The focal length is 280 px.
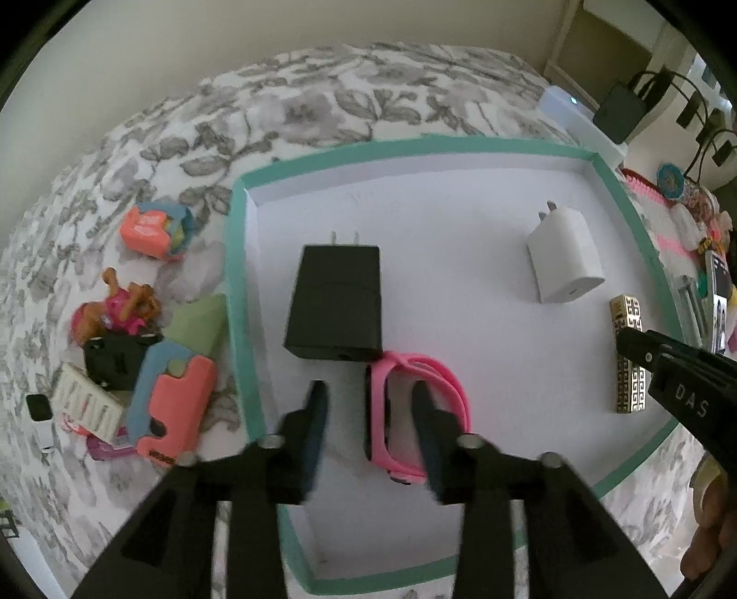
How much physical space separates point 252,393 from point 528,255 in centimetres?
17.5

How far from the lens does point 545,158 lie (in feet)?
0.548

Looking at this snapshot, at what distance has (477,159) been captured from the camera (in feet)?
0.546

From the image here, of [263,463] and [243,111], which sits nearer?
[263,463]

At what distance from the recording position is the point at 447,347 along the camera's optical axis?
0.467 ft

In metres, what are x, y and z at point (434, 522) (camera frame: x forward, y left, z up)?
(0.119, -0.036, -0.109)

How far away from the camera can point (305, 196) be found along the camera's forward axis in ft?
0.550

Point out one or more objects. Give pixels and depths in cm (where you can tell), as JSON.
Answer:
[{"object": "tray", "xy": [237, 294], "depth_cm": 12.8}, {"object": "pink band", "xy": [378, 419]}]

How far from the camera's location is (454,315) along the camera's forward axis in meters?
0.147

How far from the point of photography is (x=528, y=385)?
0.445 feet

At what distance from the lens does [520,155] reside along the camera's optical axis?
0.165m

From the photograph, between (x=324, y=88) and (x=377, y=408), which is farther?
(x=324, y=88)

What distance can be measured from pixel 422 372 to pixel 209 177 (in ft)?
0.696

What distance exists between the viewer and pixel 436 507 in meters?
0.121

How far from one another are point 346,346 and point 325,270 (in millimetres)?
36

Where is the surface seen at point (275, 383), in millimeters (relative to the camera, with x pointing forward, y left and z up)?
(139, 48, -34)

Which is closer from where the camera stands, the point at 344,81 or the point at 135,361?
the point at 135,361

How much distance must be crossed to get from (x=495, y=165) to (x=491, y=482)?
0.202 m
